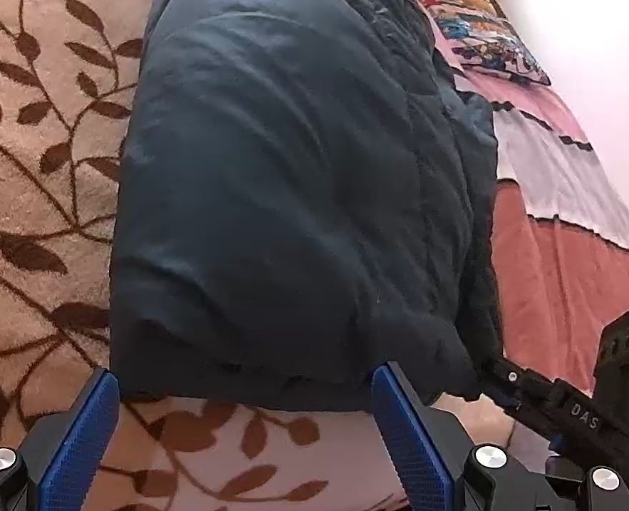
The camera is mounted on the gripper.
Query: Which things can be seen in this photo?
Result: A dark padded garment, a leaf-patterned blanket, striped pink and grey bedding, a colourful cushion and a robot gripper are in view.
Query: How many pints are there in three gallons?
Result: There are 24 pints in three gallons.
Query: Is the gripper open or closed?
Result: The gripper is open.
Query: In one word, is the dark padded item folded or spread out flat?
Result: Folded
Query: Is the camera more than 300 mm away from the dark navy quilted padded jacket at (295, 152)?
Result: no
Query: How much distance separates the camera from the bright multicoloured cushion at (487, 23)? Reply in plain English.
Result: The camera is 1100 mm from the bright multicoloured cushion at (487, 23).
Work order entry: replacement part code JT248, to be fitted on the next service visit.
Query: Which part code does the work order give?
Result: JT248
